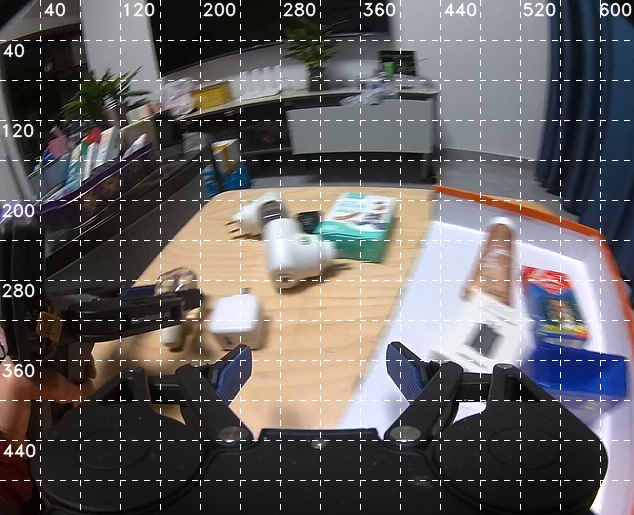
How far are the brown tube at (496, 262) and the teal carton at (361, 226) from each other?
roughly 5.8 inches
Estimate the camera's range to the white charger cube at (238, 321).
The white charger cube at (238, 321) sits about 8.6 inches away.
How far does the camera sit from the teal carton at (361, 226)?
Close to 12.3 inches.
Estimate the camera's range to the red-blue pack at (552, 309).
Maybe 8.1 inches.
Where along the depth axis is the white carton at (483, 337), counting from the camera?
About 7.5 inches from the camera.
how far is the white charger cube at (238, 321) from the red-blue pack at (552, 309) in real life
Around 10.9 inches, point to point.
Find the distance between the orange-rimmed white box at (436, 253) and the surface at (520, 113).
approx 65.6 inches
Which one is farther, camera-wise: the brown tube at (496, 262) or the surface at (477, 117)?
I think the surface at (477, 117).
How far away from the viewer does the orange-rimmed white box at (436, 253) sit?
It's about 12.3 inches away.
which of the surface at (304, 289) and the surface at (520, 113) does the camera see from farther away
Looks like the surface at (520, 113).
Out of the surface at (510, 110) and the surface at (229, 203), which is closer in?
The surface at (229, 203).
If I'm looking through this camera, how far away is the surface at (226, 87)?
Its depth is about 54.7 inches.
